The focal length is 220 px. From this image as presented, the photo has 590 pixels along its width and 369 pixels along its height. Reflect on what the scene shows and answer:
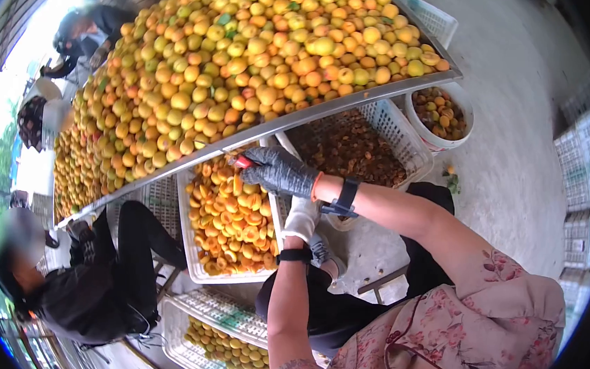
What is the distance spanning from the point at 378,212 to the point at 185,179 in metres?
0.653

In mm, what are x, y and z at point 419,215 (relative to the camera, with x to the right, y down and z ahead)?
(183, 48, 276)

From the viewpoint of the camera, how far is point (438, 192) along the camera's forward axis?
37.9 centimetres

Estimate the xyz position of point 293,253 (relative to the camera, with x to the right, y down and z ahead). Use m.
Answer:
(-0.002, 0.121, 0.365)

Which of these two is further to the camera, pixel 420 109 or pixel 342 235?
pixel 342 235

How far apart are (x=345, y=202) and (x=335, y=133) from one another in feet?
1.913

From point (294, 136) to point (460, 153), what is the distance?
72.8 centimetres

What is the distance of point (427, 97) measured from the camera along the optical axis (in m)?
0.609

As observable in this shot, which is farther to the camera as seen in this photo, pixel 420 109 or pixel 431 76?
pixel 420 109

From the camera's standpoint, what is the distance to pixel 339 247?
77.1 cm

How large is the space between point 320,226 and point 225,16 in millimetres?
776

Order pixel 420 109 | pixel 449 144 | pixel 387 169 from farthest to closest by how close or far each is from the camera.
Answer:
pixel 387 169, pixel 420 109, pixel 449 144

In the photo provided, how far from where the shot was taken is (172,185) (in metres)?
0.876

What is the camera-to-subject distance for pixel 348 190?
0.990 ft

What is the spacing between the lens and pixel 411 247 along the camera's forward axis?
40.7 centimetres

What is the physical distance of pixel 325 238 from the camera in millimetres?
775

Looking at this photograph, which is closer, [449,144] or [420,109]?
[449,144]

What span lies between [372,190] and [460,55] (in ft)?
3.590

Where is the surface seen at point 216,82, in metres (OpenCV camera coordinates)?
(-0.198, -0.257, 0.475)

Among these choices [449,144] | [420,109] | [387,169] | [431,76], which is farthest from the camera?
[387,169]

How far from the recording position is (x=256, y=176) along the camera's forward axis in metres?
0.320

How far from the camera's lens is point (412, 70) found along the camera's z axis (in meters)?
0.385

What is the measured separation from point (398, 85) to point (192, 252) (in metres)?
0.771
